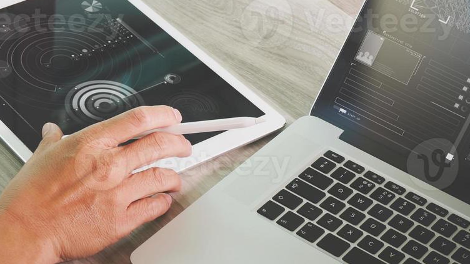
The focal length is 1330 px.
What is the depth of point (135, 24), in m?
1.284
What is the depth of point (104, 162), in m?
1.086
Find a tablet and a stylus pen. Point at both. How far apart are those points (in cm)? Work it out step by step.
Tablet: pixel (81, 65), depth ~ 123.4 cm
Stylus pen: pixel (208, 126), depth ~ 115.6 cm
Difference across the image ~ 12.5 cm
Depth difference = 123.4 - 115.6 = 7.8 cm
Straight-line distance = sqrt(difference across the image**2 + depth difference**2) = sqrt(12.5**2 + 7.8**2) = 14.7 cm
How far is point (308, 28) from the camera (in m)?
1.301
